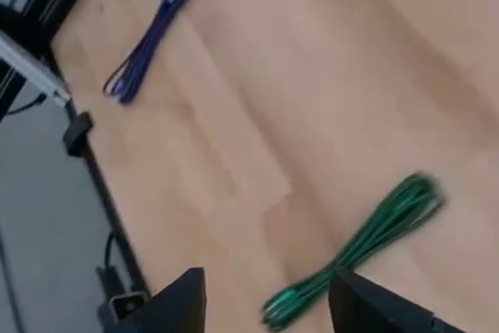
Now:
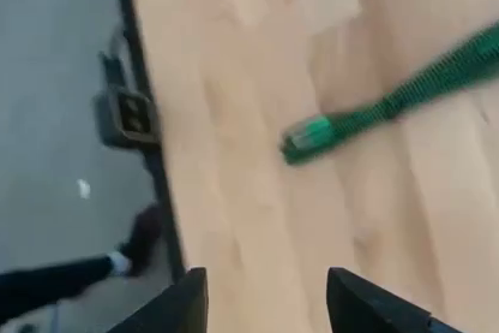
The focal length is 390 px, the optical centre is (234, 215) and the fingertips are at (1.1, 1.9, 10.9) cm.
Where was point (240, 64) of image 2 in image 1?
[212, 251]
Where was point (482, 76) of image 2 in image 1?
[404, 227]
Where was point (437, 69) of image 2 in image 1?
[366, 228]
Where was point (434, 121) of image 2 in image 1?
[380, 269]
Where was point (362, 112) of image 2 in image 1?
[318, 274]
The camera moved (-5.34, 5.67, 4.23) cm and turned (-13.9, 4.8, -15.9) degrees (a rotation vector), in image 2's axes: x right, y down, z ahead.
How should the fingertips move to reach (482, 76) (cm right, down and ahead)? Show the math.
Same point in image 1: (404, 227)
Lens distortion: small
With the camera's turn undone = (404, 227) rotated by (13.9, -4.8, 15.9) degrees = (371, 175)
Shift in x = 371 - 482 = -111 px
Pixels from centre = 371 - 234 = 137 px
Depth = (focal length * move right - pixels from centre * move ahead) / shift = (390 * (-5.34) - 137 * 4.23) / (-111) = (-2082.6 - 579.51) / (-111) = -2662.11 / (-111) = 24.0 cm
Right of the camera ≈ 15.5 cm
Down from the camera ≈ -8.7 cm
From the fingertips = (right, down, depth) - fingertips = (15.5, -8.7, 24.0) - (1.1, 1.9, 10.9) = (14.4, -10.6, 13.1) cm
Is that point where the fingertips would close? no
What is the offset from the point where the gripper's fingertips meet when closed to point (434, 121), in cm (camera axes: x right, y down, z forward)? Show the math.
Same point in image 1: (380, 269)
Lens distortion: small
With the camera's turn undone = (380, 269) rotated by (13.9, -4.8, 15.9) degrees = (336, 207)
Shift in x = 336 - 434 = -98 px
Pixels from centre = 336 - 234 = 102 px
Depth = (focal length * move right - pixels from centre * move ahead) / shift = (390 * (-5.34) - 102 * 4.23) / (-98) = (-2082.6 - 431.46) / (-98) = -2514.06 / (-98) = 25.7 cm
Right of the camera ≈ 13.4 cm
Down from the camera ≈ -6.2 cm
From the fingertips = (right, down, depth) - fingertips = (13.4, -6.2, 25.7) - (1.1, 1.9, 10.9) = (12.3, -8.1, 14.8) cm
Is that point where the fingertips would close? no
